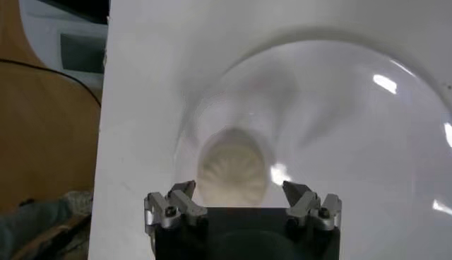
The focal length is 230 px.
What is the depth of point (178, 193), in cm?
17.4
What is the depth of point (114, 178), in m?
0.291
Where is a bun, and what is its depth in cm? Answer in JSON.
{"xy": [232, 166], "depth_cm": 26.7}
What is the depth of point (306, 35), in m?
0.257
